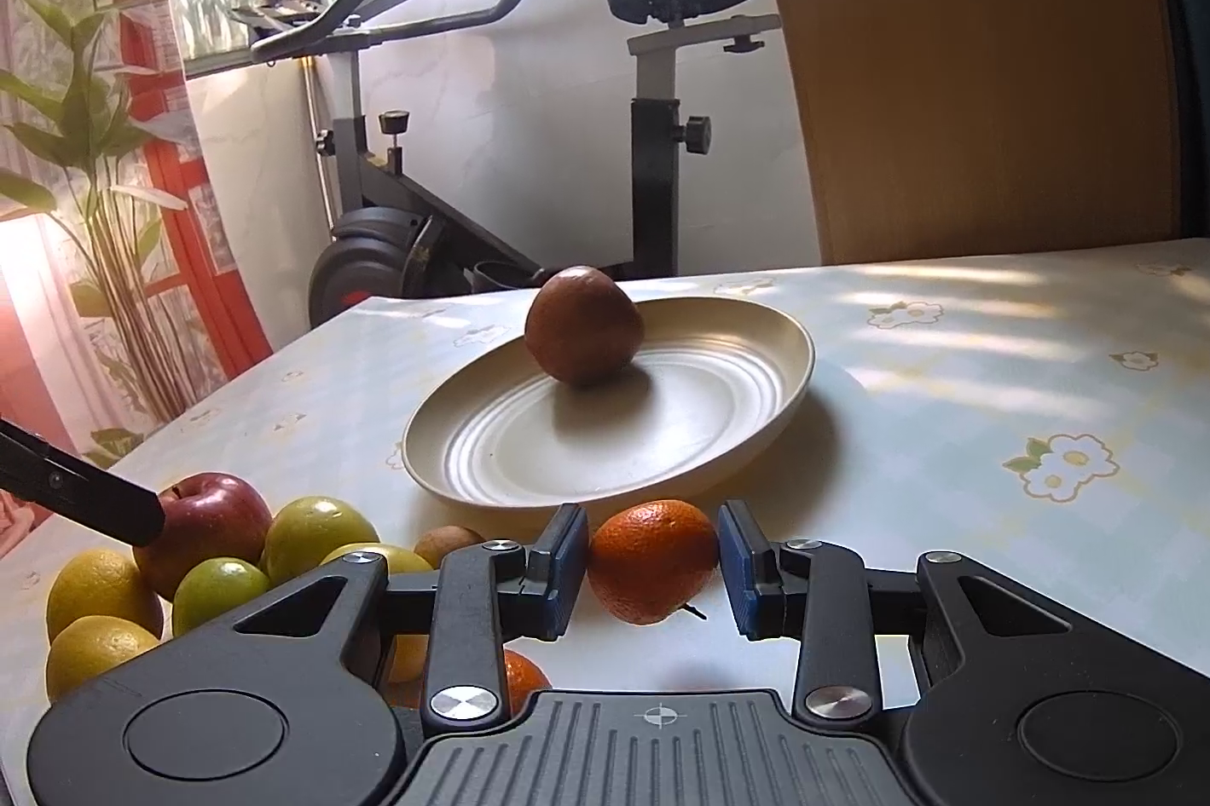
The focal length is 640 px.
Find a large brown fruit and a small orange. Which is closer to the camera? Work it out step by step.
Large brown fruit: pixel (585, 327), depth ≈ 31.9 cm
Small orange: pixel (656, 554), depth ≈ 13.2 cm
Comparison: 13.2 < 31.9
Answer: small orange
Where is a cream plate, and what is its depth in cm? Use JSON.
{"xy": [717, 381], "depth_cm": 31.1}
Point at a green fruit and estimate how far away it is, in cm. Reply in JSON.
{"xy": [220, 584], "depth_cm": 17.7}
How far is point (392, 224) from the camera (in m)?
1.017
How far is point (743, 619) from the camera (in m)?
0.101
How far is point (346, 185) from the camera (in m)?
1.029
